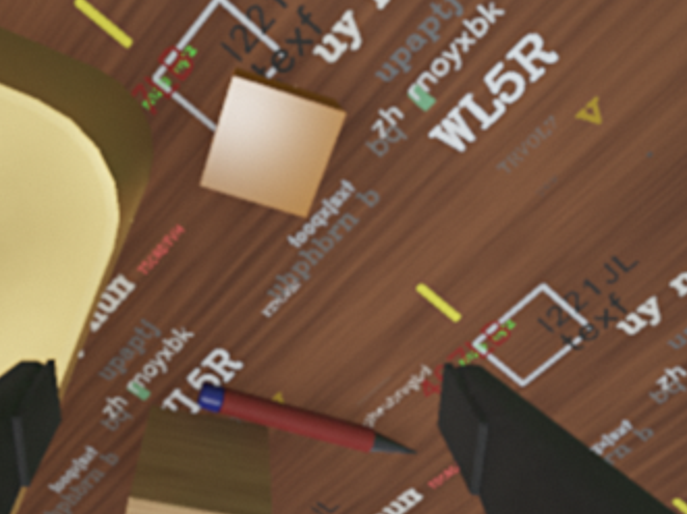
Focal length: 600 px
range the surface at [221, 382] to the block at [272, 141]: 11 centimetres
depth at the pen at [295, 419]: 24 centimetres
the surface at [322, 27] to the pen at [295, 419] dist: 15 centimetres
